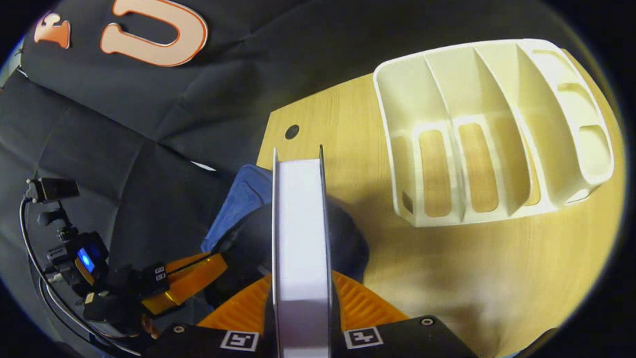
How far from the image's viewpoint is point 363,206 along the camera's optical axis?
17.45 inches

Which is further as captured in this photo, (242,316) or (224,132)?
(224,132)

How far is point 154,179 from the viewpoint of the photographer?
0.68m

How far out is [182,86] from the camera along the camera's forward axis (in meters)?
0.47

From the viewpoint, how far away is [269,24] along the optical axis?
32.8 centimetres

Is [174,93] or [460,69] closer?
[460,69]

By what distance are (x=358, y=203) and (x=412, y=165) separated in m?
0.14

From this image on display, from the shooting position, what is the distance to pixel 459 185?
1.083 ft

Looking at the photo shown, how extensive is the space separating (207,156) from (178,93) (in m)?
0.32

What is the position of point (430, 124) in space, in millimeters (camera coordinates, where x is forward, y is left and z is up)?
(377, -221, 118)

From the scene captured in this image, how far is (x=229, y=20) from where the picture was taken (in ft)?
0.97

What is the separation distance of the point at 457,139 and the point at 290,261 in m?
0.38

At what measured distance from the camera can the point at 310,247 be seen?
0.389 feet

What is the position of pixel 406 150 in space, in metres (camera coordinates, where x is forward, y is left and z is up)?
(0.367, -0.158, 0.058)

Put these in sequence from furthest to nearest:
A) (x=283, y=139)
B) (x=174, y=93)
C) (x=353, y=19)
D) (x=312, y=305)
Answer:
(x=283, y=139)
(x=174, y=93)
(x=353, y=19)
(x=312, y=305)

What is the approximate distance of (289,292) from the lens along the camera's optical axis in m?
0.10

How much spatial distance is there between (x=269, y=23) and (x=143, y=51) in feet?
1.05
